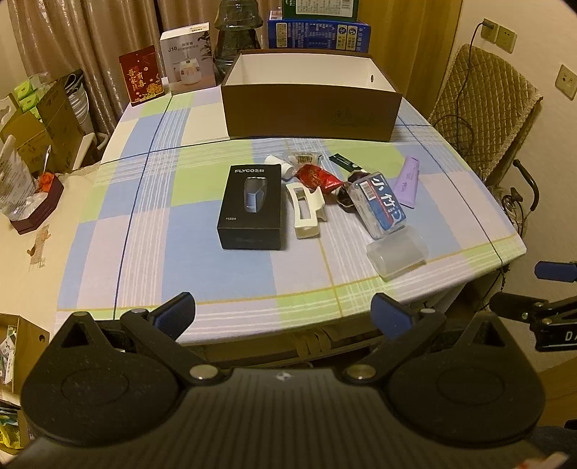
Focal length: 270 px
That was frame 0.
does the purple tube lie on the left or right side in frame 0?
right
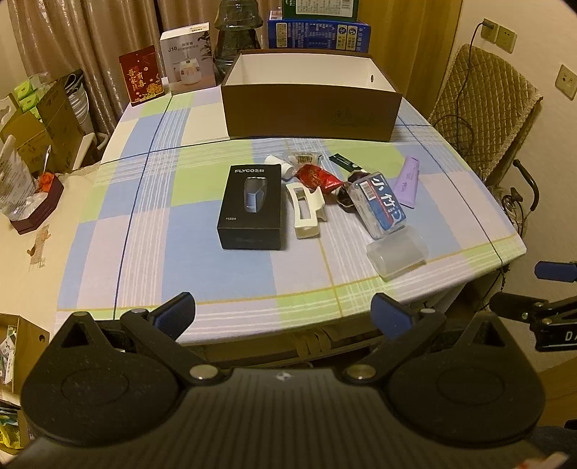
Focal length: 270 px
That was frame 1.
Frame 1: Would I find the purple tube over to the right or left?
right
